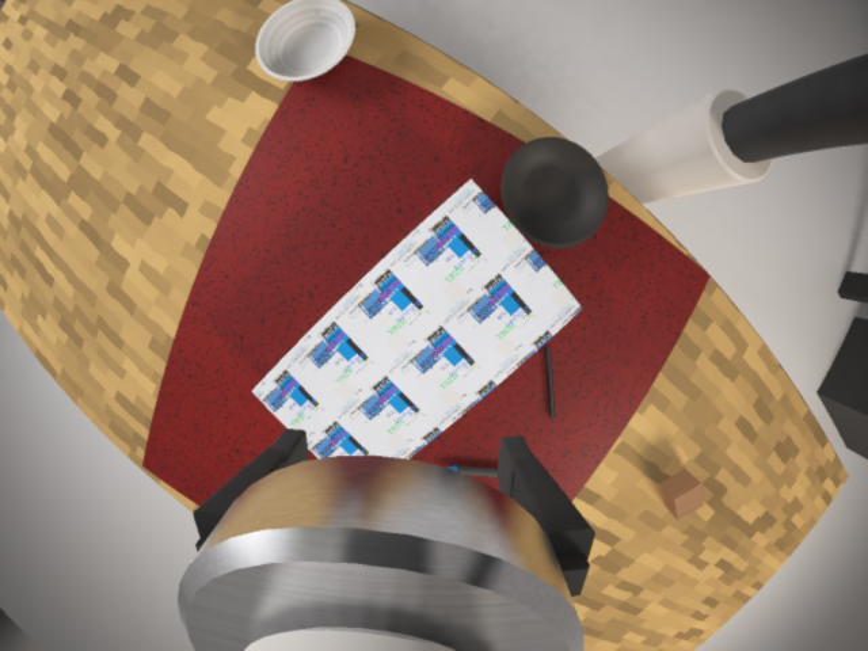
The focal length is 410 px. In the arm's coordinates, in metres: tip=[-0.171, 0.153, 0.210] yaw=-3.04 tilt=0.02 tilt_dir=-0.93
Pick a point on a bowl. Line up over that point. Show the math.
Bowl: pixel (554, 191)
Where the gripper would land: (417, 362)
Offset right in the picture ≈ 0.099 m
Offset up in the picture ≈ 0.127 m
Picture right, in the arm's axes = (cos(yaw), sin(yaw)) = (cos(-3.04), sin(-3.04)) = (-0.995, -0.101)
Picture up, in the arm's axes = (-sin(yaw), cos(yaw)) = (0.101, -0.995)
Move = offset right × picture right + offset up × picture up = 0.099 × (-0.995, -0.101) + 0.127 × (0.101, -0.995) = (-0.086, -0.136) m
New position = tip + move = (-0.171, 0.153) + (-0.086, -0.136) = (-0.257, 0.017) m
Distance to move = √((-0.086)² + (-0.136)²) = 0.161 m
Lined up before moving (within 0.02 m)? 0.161 ≥ 0.02, so no
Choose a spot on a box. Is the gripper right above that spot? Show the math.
Box: pixel (421, 335)
Where the gripper would land: (417, 362)
Offset right in the picture ≈ 0.002 m
Offset up in the picture ≈ 0.019 m
Picture right, in the arm's axes = (cos(yaw), sin(yaw)) = (cos(-3.04), sin(-3.04)) = (-0.995, -0.101)
Picture up, in the arm's axes = (-sin(yaw), cos(yaw)) = (0.101, -0.995)
Move = offset right × picture right + offset up × picture up = 0.002 × (-0.995, -0.101) + 0.019 × (0.101, -0.995) = (0.000, -0.019) m
New position = tip + move = (-0.171, 0.153) + (0.000, -0.019) = (-0.171, 0.134) m
Distance to move = √(0.000² + (-0.019)²) = 0.019 m
Lined up (within 0.02 m)? 0.019 < 0.02, so yes
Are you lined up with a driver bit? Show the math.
Driver bit: pixel (549, 381)
Where the gripper would land: (417, 362)
Offset right in the picture ≈ 0.105 m
Offset up in the picture ≈ -0.023 m
Picture right, in the arm's axes = (cos(yaw), sin(yaw)) = (cos(-3.04), sin(-3.04)) = (-0.995, -0.101)
Picture up, in the arm's axes = (-sin(yaw), cos(yaw)) = (0.101, -0.995)
Move = offset right × picture right + offset up × picture up = 0.105 × (-0.995, -0.101) + (-0.023) × (0.101, -0.995) = (-0.107, 0.012) m
New position = tip + move = (-0.171, 0.153) + (-0.107, 0.012) = (-0.278, 0.165) m
Distance to move = √((-0.107)² + 0.012²) = 0.108 m
Lined up (within 0.02 m)? 0.108 ≥ 0.02, so no
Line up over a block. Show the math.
Block: pixel (681, 494)
Where the gripper would land: (417, 362)
Offset right in the picture ≈ 0.246 m
Offset up in the picture ≈ -0.129 m
Picture right, in the arm's axes = (cos(yaw), sin(yaw)) = (cos(-3.04), sin(-3.04)) = (-0.995, -0.101)
Picture up, in the arm's axes = (-sin(yaw), cos(yaw)) = (0.101, -0.995)
Move = offset right × picture right + offset up × picture up = 0.246 × (-0.995, -0.101) + (-0.129) × (0.101, -0.995) = (-0.258, 0.104) m
New position = tip + move = (-0.171, 0.153) + (-0.258, 0.104) = (-0.429, 0.257) m
Distance to move = √((-0.258)² + 0.104²) = 0.278 m
Lined up before moving (within 0.02 m)? 0.278 ≥ 0.02, so no
